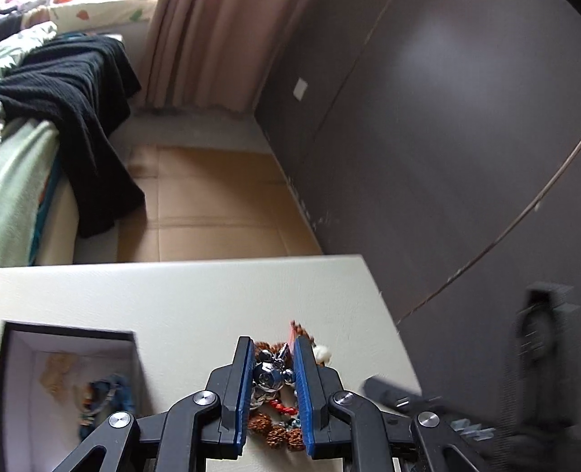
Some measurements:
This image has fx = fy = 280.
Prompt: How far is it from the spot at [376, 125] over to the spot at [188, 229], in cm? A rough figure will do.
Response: about 66 centimetres

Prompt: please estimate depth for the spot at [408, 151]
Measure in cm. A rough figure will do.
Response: about 67 centimetres

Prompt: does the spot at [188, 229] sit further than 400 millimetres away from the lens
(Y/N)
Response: Y

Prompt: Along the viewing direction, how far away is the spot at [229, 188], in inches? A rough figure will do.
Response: about 41 inches

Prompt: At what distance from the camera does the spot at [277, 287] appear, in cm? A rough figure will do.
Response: about 28 centimetres

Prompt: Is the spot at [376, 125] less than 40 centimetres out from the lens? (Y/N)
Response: N

